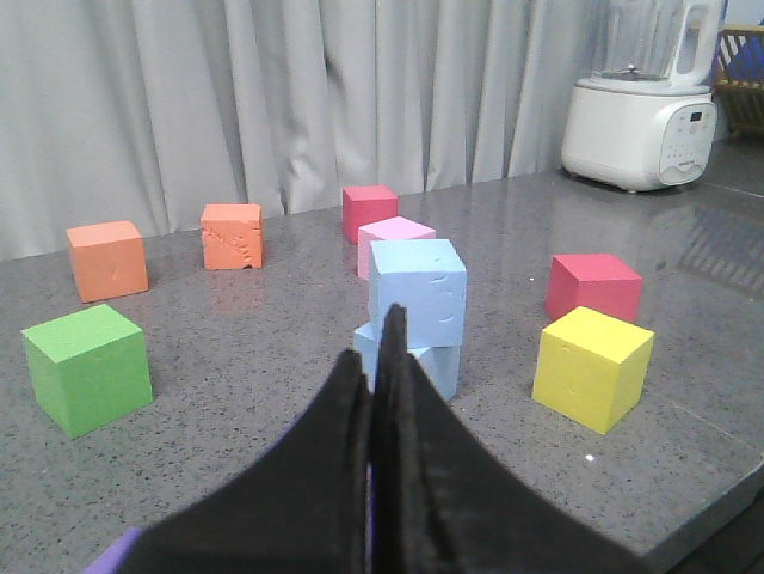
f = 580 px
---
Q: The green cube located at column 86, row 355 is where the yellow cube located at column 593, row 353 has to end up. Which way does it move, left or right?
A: left
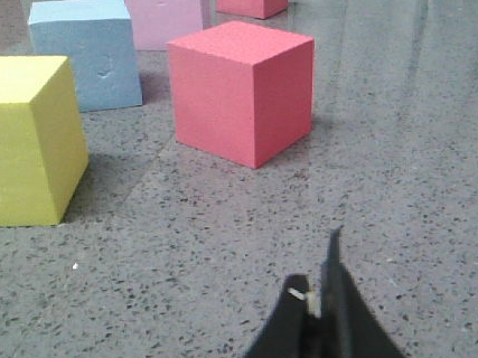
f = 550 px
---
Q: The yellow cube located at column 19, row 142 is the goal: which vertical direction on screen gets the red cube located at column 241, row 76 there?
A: down
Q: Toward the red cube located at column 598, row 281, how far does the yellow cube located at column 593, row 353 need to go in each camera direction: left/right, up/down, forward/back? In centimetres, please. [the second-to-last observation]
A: right by 4.6, then up by 4.6, then forward by 11.3
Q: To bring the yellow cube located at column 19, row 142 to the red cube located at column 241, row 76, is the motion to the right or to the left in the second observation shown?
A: right
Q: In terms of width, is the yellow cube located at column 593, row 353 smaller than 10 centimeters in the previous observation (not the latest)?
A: yes
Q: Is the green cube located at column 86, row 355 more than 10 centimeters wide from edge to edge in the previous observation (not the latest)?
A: no
